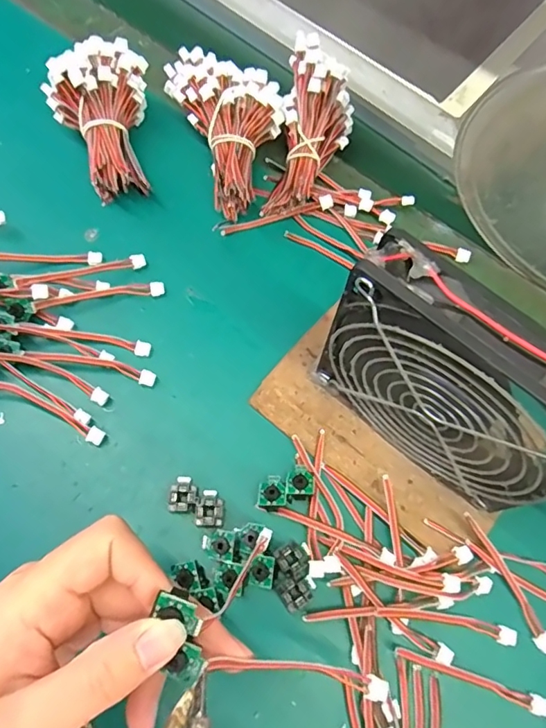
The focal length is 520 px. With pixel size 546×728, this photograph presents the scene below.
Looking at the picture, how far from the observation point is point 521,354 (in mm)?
180

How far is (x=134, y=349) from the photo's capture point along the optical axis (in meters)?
0.302

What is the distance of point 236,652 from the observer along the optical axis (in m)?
0.189

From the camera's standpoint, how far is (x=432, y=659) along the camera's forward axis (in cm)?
25.0

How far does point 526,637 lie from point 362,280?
20.1 centimetres

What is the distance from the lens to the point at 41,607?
0.562ft

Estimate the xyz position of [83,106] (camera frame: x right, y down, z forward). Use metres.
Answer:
(-0.121, -0.164, 0.331)

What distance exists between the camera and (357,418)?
0.967 feet

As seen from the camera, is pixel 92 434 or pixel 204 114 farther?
pixel 204 114

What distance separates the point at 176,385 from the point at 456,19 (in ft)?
1.337

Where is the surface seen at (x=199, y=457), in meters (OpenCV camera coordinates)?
(-0.041, 0.052, 0.287)

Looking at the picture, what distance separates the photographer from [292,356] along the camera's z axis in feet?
1.009

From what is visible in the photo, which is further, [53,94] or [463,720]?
[53,94]

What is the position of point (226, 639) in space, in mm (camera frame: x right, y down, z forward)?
(-17, 101, 190)

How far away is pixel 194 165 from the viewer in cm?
35.9

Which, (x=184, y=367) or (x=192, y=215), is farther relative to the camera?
(x=192, y=215)

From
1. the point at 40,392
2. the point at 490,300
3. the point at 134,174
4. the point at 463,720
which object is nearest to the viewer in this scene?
the point at 490,300

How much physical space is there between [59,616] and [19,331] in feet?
0.563

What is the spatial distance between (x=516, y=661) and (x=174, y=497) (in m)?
0.187

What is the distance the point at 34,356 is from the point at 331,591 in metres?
0.204

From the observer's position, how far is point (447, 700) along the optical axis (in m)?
0.247

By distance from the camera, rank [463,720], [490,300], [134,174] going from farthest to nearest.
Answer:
1. [134,174]
2. [463,720]
3. [490,300]

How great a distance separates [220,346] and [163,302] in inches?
1.80
